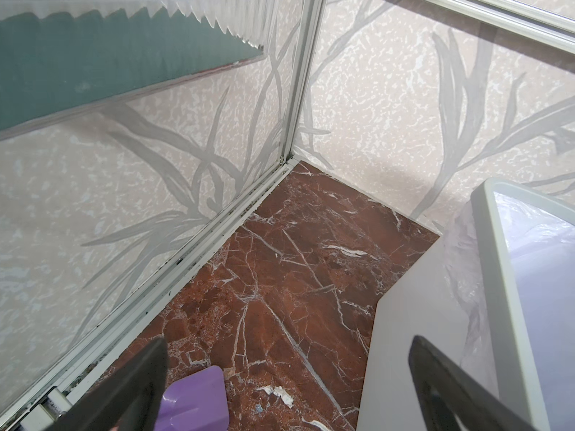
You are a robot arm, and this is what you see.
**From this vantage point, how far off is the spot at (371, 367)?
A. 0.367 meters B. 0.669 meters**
A

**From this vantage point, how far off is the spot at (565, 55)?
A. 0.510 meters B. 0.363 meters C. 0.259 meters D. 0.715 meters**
B

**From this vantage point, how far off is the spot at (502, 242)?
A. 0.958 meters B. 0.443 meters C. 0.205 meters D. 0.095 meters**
C

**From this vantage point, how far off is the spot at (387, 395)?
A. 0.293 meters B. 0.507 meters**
A

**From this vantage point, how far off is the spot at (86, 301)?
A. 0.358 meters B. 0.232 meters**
A

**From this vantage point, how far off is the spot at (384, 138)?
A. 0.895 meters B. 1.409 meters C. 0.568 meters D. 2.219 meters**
C

